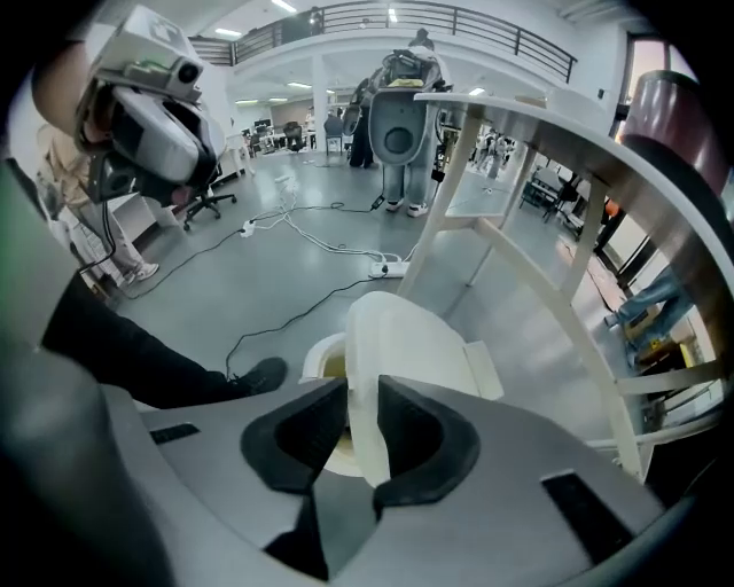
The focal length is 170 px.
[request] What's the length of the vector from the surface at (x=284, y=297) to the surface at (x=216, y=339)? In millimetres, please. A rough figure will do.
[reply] 400mm
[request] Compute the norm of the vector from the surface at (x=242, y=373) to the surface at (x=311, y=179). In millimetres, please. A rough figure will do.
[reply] 2317mm
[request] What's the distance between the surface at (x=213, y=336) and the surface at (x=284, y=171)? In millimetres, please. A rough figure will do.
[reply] 2806mm
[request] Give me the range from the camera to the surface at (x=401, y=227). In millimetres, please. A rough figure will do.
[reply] 1268mm
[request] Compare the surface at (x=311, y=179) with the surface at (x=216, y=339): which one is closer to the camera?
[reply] the surface at (x=216, y=339)
